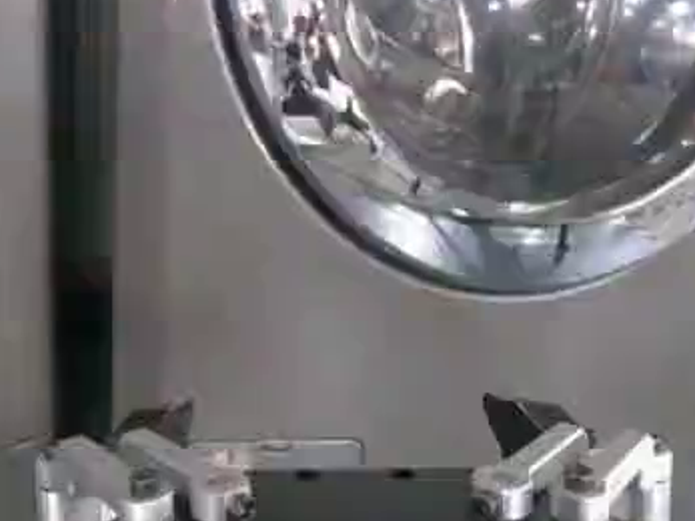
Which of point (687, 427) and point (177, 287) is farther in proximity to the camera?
point (687, 427)

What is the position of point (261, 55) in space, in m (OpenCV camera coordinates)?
(-0.067, -0.157, 0.505)

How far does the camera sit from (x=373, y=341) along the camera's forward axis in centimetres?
63.9

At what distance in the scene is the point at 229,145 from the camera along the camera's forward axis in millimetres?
544

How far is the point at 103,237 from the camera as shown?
1.827ft

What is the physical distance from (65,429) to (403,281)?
353 millimetres

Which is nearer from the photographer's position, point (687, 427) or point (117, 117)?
point (117, 117)

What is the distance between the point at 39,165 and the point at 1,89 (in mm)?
67

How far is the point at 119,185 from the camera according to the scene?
53.2 cm

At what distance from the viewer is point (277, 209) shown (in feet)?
1.88

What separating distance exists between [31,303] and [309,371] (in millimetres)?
260

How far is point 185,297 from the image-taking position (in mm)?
576

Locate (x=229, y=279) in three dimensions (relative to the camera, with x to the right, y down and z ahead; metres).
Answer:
(-0.106, 0.017, 0.586)

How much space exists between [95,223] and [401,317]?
0.29 meters

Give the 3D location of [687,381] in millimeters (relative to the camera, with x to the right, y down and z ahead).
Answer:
(372, 132, 745)

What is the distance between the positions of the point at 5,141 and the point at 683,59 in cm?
60.6

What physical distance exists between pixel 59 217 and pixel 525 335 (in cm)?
46.0

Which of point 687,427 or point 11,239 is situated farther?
point 687,427

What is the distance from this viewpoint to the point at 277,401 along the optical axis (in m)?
0.64

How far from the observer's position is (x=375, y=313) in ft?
2.07

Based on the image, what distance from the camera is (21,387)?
0.58m
